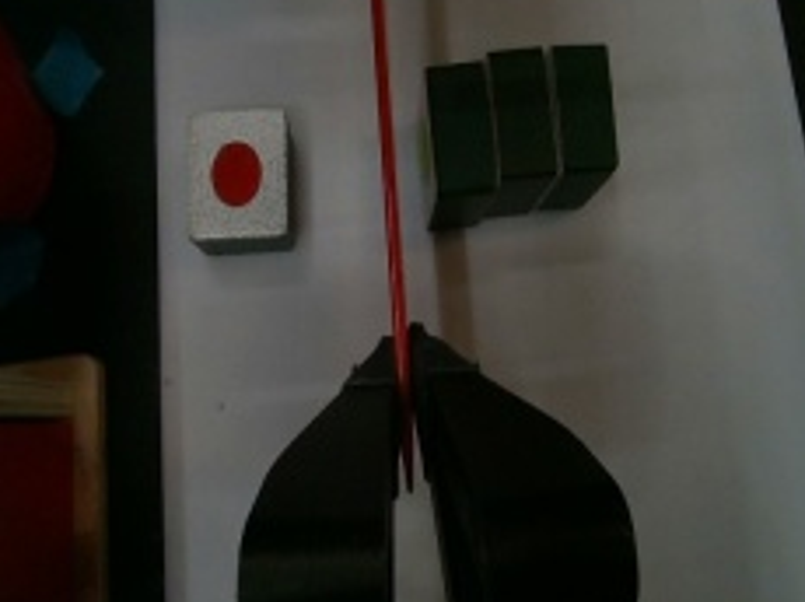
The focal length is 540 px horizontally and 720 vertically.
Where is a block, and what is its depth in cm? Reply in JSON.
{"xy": [239, 162], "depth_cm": 20.2}
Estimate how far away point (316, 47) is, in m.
0.23
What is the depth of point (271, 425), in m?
0.21
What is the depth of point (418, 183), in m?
0.22
